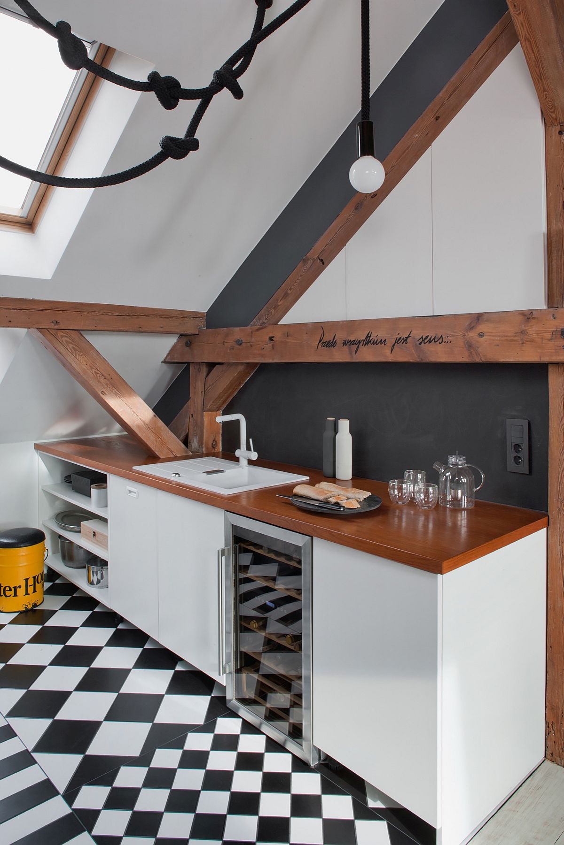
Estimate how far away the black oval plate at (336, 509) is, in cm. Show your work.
Edge pixels: (293, 505), (382, 503)
Actual size ≈ 29.1 cm
Size in pixels = √((382 - 293)² + (505 - 503)²) = 89 px
Focal length ≈ 590 px
Depth = focal length × actual size / size in pixels = 590 × 29.1 / 89 = 192.9 cm
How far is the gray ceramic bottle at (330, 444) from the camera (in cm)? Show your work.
Edge pixels: (330, 417), (328, 477)
Actual size ≈ 26.0 cm
Size in pixels = √((330 - 328)² + (477 - 417)²) = 60 px
Depth = focal length × actual size / size in pixels = 590 × 26.0 / 60 = 255.7 cm
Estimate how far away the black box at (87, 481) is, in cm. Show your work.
Edge pixels: (69, 483), (106, 483)
Actual size ≈ 20.5 cm
Size in pixels = 106 - 69 = 37 px
Depth = focal length × actual size / size in pixels = 590 × 20.5 / 37 = 326.9 cm
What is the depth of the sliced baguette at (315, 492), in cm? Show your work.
Edge pixels: (293, 488), (333, 496)
Actual size ≈ 14.3 cm
Size in pixels = √((333 - 293)² + (496 - 488)²) = 41 px
Depth = focal length × actual size / size in pixels = 590 × 14.3 / 41 = 205.8 cm
